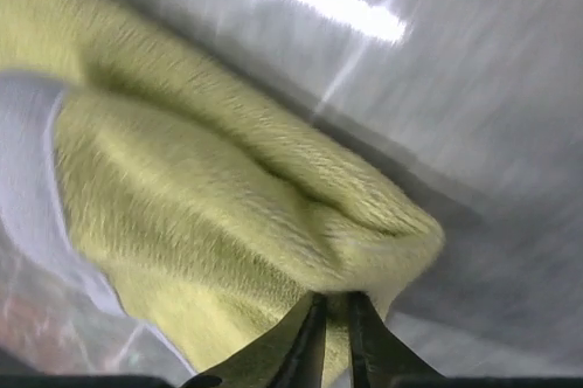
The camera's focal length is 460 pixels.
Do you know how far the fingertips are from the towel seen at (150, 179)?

2.7 in

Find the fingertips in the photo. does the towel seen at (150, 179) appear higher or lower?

higher

